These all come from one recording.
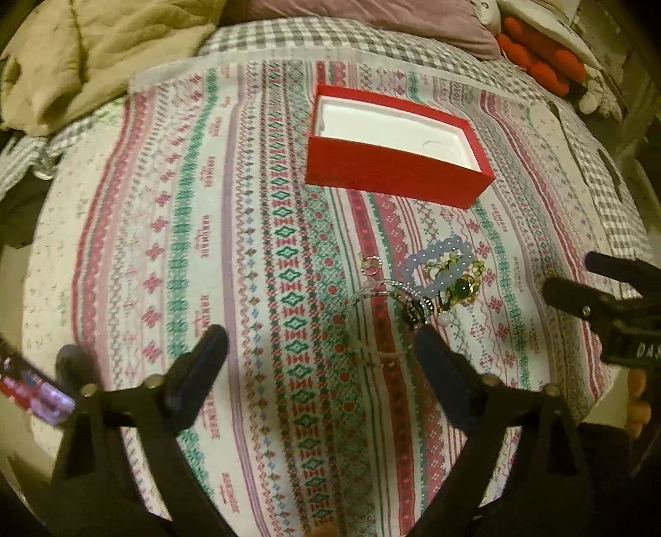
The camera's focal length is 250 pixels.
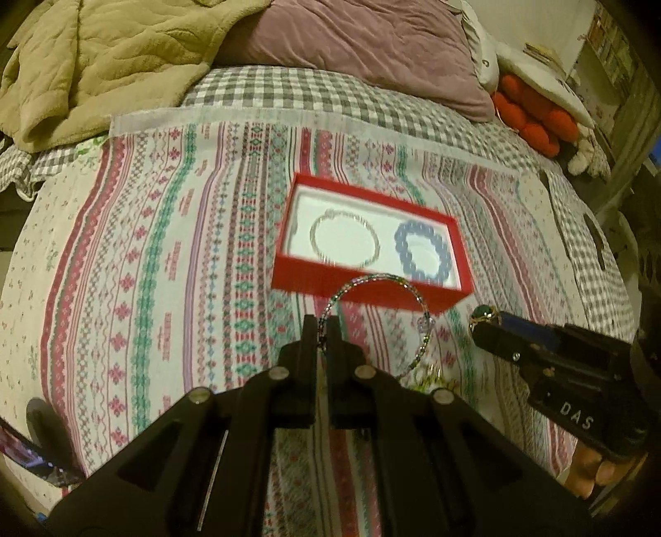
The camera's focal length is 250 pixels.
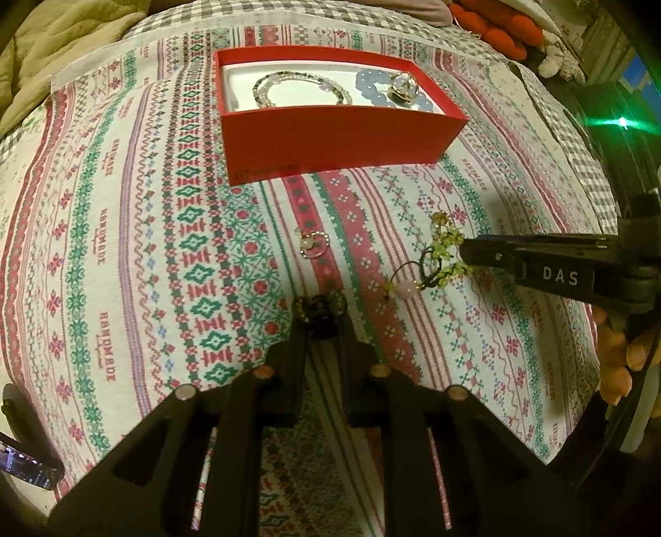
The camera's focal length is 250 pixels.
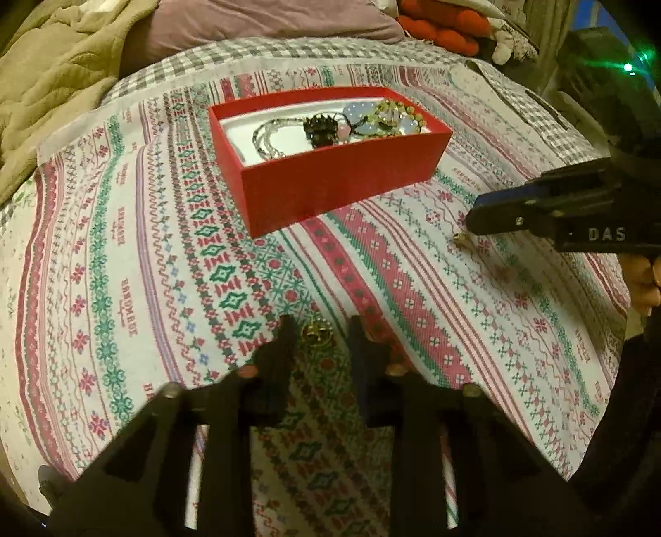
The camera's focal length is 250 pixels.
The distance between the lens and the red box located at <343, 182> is 163 mm.
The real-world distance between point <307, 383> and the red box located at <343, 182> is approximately 124 mm.
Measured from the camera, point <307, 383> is 118 mm away.
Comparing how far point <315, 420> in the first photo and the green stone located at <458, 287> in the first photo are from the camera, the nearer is point <315, 420> in the first photo.
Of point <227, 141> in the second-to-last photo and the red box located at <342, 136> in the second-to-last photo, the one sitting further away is the red box located at <342, 136> in the second-to-last photo.
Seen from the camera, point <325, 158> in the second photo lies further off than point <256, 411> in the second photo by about 276 mm.
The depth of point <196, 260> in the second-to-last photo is 126 mm.
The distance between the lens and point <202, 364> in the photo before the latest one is 109 mm.
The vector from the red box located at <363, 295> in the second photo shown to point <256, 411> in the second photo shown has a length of 167 mm.
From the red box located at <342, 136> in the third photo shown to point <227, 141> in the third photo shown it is 68 mm.
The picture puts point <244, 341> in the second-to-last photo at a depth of 118 mm.
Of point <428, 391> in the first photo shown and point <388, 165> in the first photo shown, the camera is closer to point <428, 391> in the first photo shown.
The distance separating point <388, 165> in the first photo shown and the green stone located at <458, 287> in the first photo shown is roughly 121 mm.
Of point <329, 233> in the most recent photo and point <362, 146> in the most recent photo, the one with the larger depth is point <329, 233> in the most recent photo.
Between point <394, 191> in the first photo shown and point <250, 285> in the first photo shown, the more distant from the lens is point <394, 191> in the first photo shown.
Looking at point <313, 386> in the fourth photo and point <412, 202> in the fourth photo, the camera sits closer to point <313, 386> in the fourth photo.
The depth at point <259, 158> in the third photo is 136 mm.
